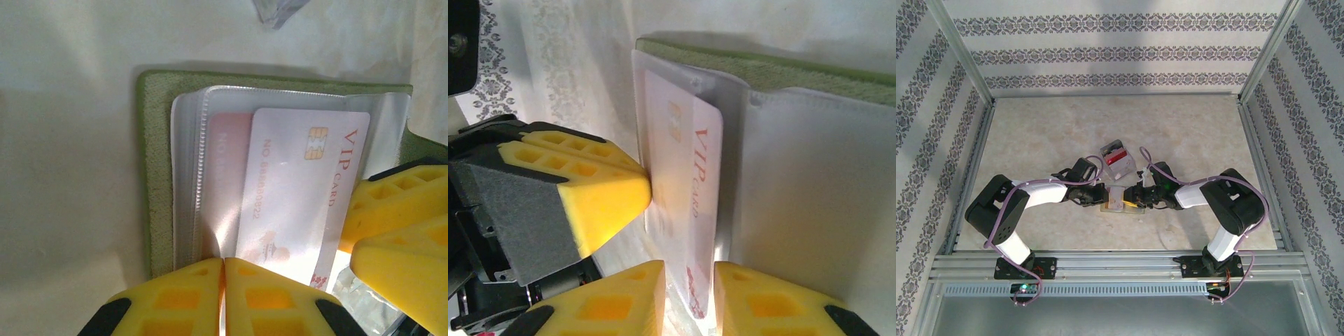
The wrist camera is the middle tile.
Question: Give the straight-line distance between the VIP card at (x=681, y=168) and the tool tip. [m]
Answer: 0.04

